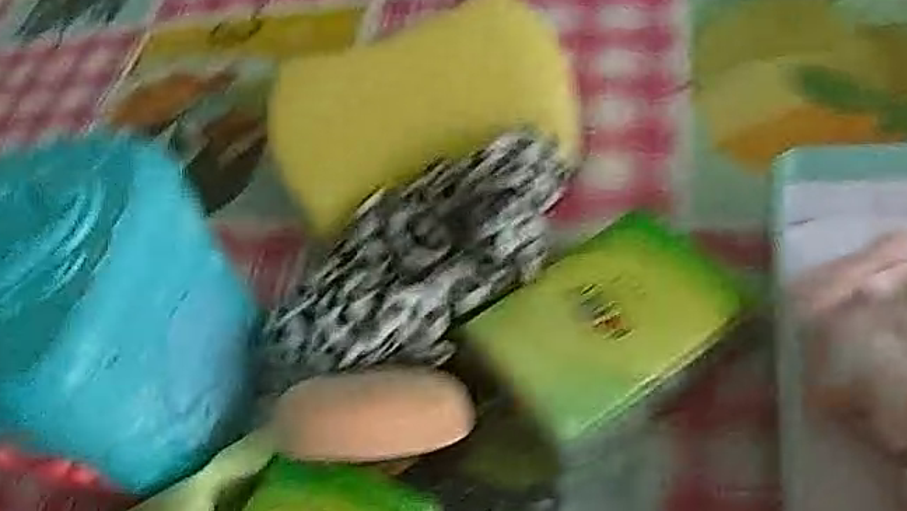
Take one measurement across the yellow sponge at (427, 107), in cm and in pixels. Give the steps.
Real size ≈ 9.6 cm
Endpoints: (273, 156), (567, 63)
Size in the image = sqrt((567 - 273)^2 + (156 - 63)^2) = 308 px
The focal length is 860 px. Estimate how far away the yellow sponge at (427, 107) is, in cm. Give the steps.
Distance from the camera = focal length * real size / size in the image = 860 * 9.6 / 308 = 26.8 cm
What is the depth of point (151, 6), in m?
0.394
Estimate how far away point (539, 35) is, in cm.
26.7
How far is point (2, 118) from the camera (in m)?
0.375
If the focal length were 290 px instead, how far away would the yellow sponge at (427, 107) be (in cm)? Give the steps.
Distance from the camera = focal length * real size / size in the image = 290 * 9.6 / 308 = 9.0 cm
